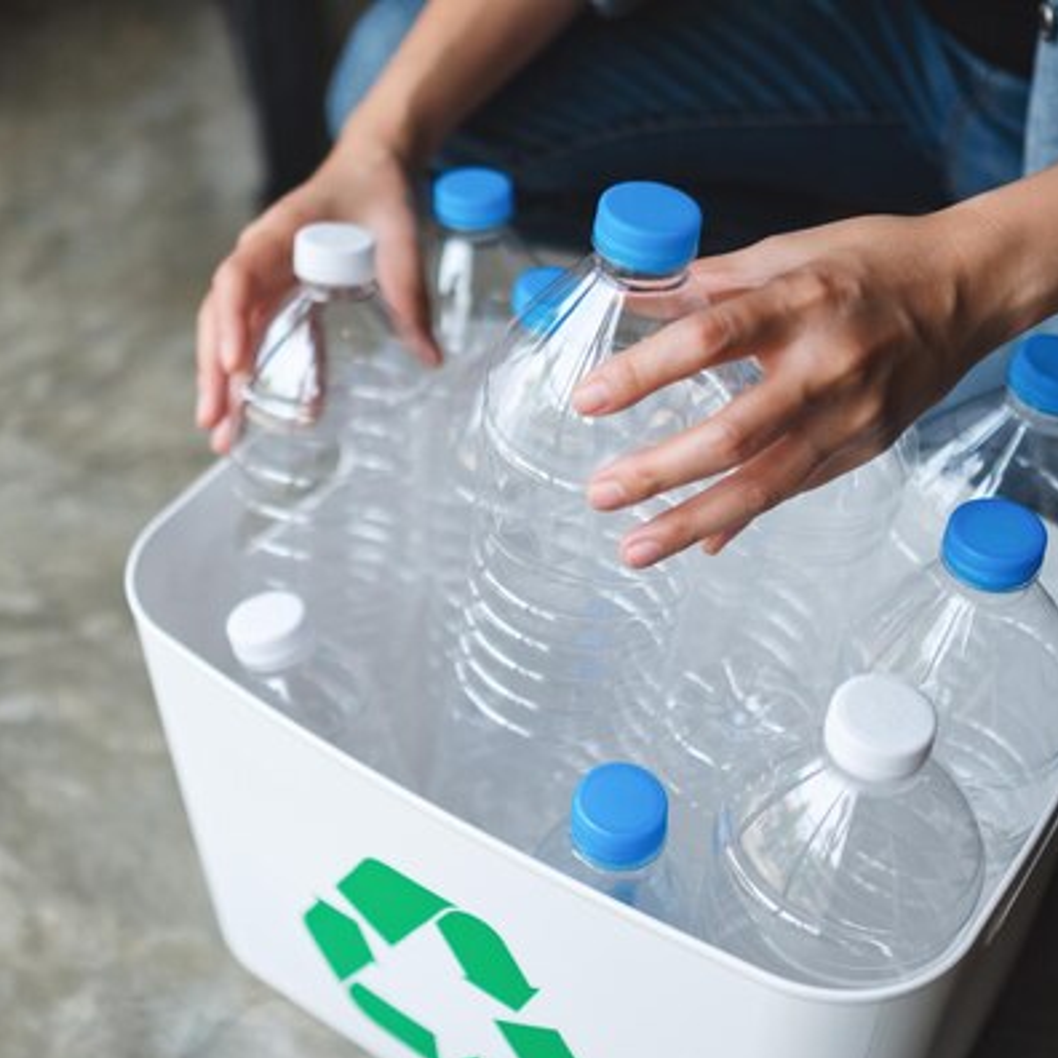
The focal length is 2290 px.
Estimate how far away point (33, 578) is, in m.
1.045
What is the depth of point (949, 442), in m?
0.793
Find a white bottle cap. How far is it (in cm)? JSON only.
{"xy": [880, 728], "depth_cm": 62.1}
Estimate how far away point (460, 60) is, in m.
0.865
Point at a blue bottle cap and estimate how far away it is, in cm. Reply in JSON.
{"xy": [647, 228], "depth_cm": 62.3}
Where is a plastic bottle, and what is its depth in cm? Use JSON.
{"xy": [562, 551], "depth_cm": 78.0}
